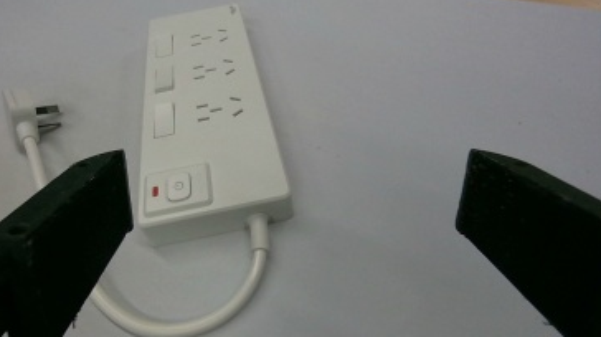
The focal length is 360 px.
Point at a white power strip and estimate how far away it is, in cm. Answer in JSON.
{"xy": [213, 179], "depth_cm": 20.6}
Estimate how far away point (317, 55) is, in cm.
31.0
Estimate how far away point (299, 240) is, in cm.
20.3
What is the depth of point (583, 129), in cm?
23.1
